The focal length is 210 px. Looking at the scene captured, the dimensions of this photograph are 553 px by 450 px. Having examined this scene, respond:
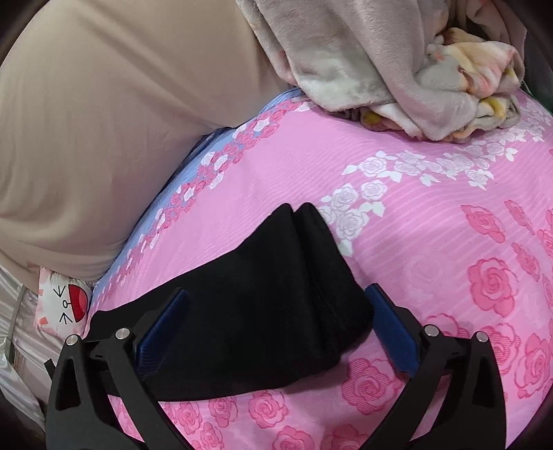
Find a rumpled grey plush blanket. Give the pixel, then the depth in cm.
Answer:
[380,59], 12.9 cm

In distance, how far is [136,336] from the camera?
63mm

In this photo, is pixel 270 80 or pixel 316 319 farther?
pixel 270 80

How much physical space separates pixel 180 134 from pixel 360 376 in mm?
492

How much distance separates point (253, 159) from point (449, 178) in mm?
247

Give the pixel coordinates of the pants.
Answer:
(269,294)

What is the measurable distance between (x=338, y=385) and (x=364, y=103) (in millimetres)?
255

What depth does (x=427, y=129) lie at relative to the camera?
0.16 meters

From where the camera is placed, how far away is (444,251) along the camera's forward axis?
0.09 m

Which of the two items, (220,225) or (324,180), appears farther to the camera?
(220,225)

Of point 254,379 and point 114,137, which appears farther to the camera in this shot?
point 114,137

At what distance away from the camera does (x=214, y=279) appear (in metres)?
0.19

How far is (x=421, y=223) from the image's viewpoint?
0.11m

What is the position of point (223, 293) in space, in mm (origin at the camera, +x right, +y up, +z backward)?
(-44, -58, -171)

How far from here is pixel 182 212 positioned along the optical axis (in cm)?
36.9

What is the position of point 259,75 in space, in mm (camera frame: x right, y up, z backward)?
(-29, 279, -328)

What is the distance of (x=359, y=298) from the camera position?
100 millimetres

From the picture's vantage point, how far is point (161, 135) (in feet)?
1.25

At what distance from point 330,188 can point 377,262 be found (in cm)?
8.1
